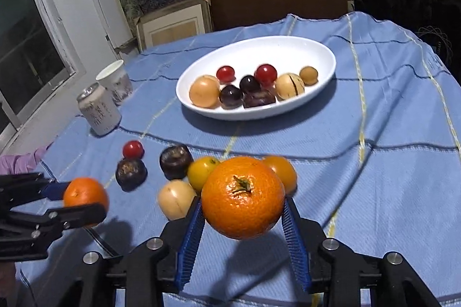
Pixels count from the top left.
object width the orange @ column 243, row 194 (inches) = 1.6
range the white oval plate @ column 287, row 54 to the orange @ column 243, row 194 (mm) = 360
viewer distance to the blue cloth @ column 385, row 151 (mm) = 204
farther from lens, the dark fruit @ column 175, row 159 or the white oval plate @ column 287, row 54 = white oval plate
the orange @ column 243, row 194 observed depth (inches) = 4.1
